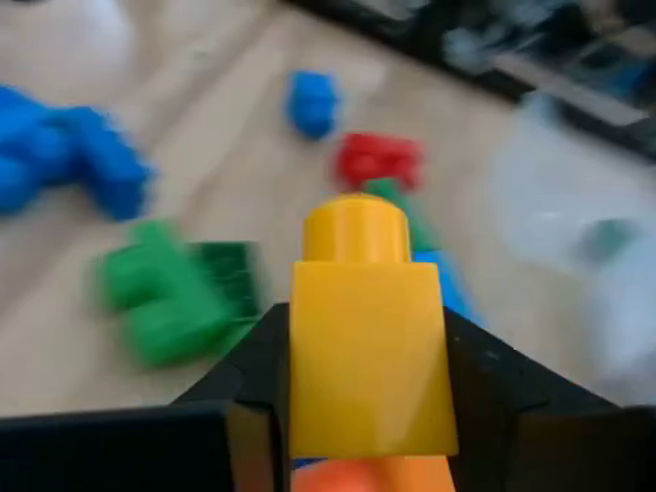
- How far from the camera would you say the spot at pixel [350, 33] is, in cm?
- roughly 55.4 cm
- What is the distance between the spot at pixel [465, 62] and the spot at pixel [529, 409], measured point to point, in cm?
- roughly 57.9 cm
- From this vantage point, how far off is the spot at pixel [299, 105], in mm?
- roughly 353 mm
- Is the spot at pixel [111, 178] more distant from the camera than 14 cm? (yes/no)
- yes
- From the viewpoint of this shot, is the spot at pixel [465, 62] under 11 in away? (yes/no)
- no
